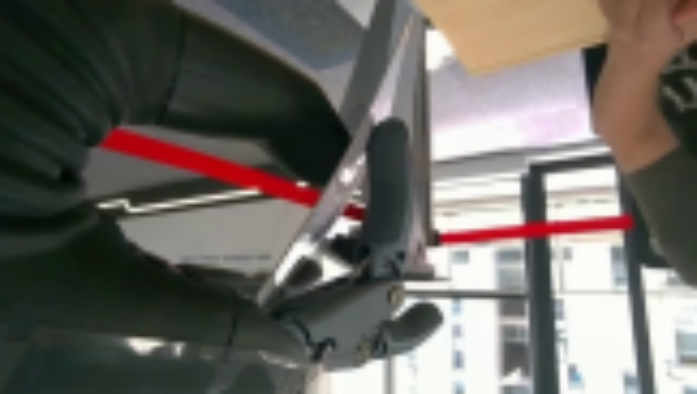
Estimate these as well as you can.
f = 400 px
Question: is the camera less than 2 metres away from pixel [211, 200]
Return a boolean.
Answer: False

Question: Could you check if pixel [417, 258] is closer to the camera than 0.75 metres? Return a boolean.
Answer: False

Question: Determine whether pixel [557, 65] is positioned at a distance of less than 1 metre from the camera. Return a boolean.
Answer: False

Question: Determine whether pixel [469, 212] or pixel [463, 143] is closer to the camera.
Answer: Pixel [463, 143].

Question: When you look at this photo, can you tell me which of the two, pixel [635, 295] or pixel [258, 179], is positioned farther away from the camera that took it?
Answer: Pixel [635, 295].

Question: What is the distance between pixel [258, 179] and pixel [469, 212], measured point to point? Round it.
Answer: About 3.2 metres.

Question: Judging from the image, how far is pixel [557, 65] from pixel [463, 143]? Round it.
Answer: About 1.1 metres.

